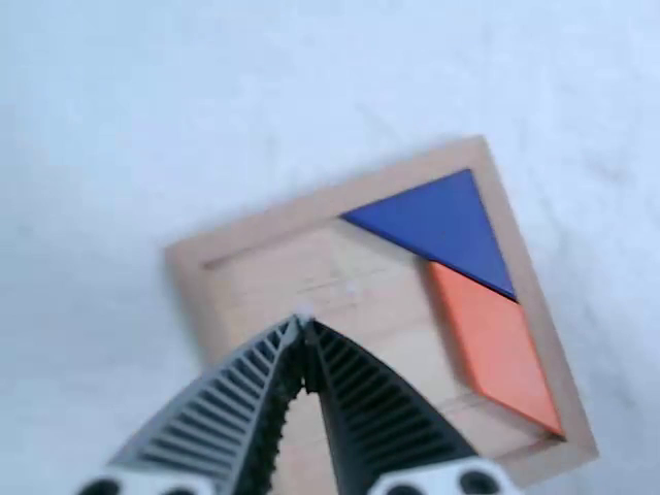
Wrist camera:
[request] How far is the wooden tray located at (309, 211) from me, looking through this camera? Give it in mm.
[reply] The depth is 167 mm.
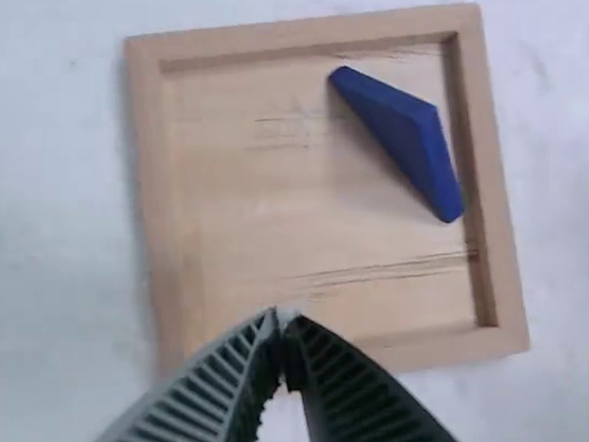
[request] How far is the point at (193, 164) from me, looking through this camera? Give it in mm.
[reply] The depth is 169 mm.
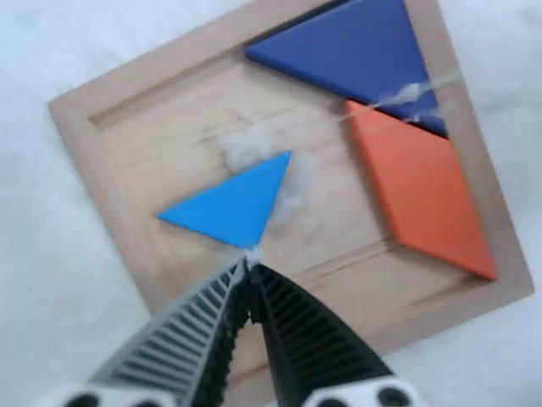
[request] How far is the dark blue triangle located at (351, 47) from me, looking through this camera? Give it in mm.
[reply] The depth is 115 mm.
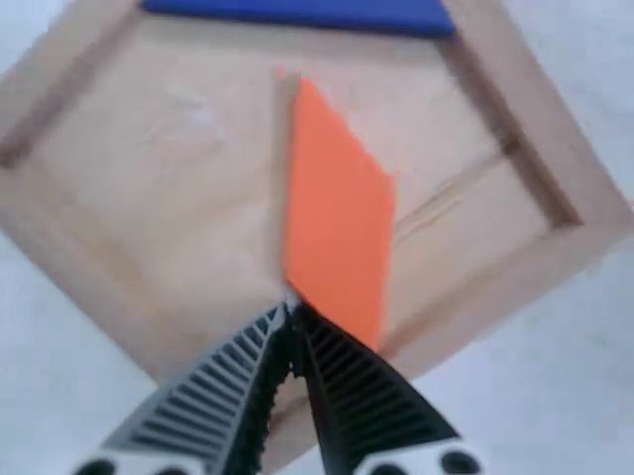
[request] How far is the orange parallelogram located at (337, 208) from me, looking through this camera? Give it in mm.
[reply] The depth is 111 mm.
